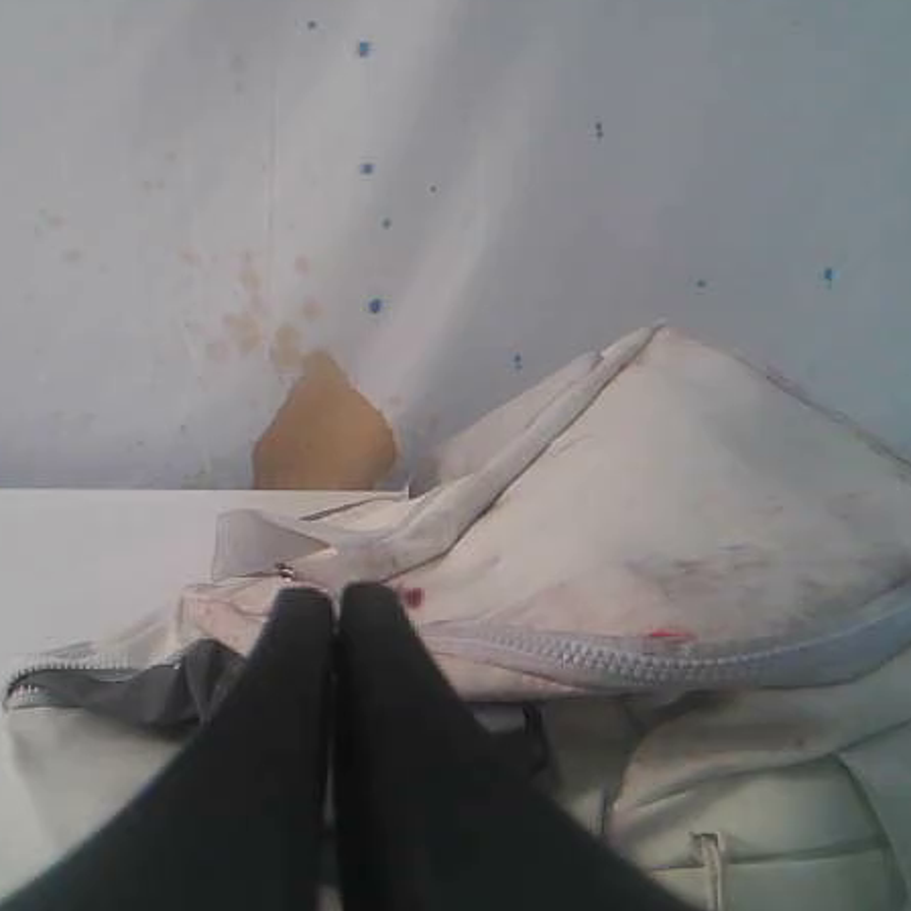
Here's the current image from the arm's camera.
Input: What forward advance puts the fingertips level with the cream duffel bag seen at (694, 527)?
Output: 228 mm
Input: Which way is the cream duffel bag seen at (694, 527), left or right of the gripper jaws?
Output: right
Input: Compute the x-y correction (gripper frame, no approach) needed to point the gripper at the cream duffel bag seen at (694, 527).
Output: 135 mm to the right, 110 mm down
